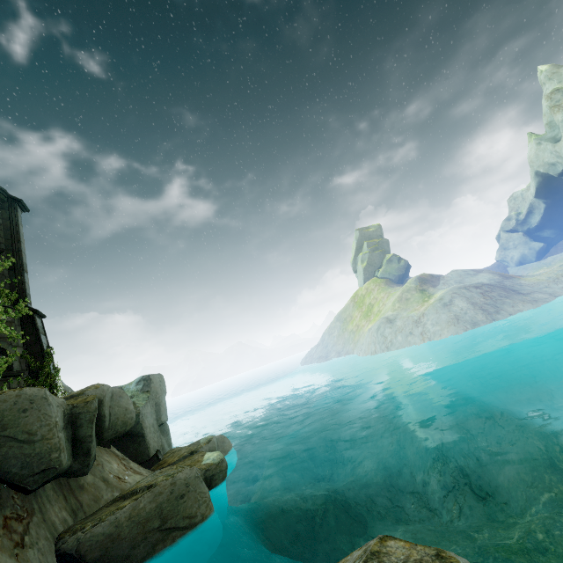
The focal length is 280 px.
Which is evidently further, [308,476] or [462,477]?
[308,476]

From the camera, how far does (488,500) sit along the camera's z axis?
16.4 m

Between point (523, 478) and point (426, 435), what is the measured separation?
560 centimetres

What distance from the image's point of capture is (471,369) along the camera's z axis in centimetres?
2338

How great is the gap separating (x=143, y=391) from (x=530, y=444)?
22774 mm

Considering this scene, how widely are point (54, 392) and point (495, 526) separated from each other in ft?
69.0

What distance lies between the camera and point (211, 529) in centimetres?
846

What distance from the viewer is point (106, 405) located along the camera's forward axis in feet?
37.8

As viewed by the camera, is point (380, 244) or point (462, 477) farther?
point (380, 244)

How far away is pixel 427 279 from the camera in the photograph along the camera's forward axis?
41188mm

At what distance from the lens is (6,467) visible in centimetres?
715

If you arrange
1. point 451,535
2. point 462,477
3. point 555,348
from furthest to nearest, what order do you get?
1. point 555,348
2. point 462,477
3. point 451,535

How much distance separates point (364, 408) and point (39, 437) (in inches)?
1113

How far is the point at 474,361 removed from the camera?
2384 cm

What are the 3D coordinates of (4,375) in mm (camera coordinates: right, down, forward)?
(-9744, 3300, 9914)

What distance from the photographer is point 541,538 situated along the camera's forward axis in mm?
11570

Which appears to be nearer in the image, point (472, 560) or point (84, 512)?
point (84, 512)

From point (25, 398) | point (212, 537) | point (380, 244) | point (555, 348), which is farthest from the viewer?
point (380, 244)

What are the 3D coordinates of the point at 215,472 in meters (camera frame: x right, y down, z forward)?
(-2.52, 7.36, 10.83)

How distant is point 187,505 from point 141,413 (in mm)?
7177

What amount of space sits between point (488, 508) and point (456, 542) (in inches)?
193

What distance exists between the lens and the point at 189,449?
42.6 feet

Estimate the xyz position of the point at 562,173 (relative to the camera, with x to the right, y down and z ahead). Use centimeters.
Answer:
(4636, -1778, 4644)
